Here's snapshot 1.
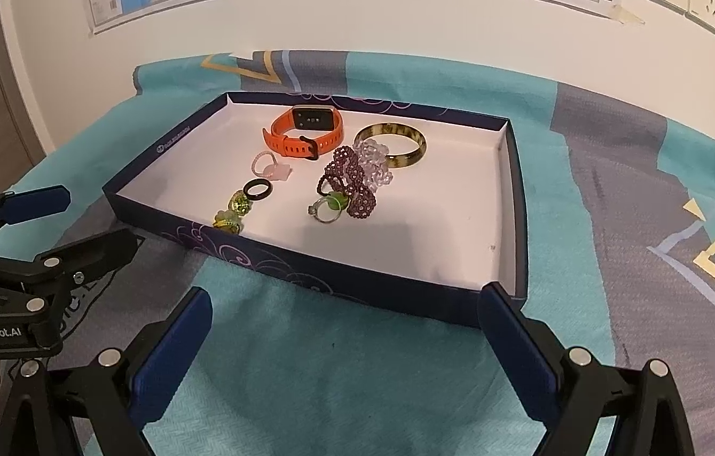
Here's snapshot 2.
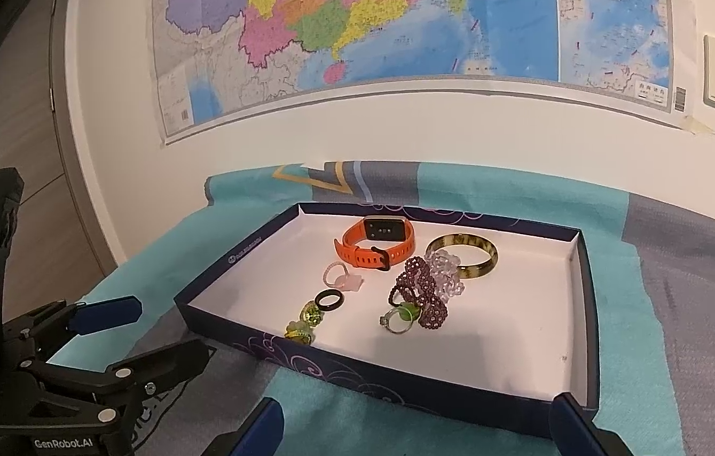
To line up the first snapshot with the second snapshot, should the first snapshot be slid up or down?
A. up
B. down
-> B
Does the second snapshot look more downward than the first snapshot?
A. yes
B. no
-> B
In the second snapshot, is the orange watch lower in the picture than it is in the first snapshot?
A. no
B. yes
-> B
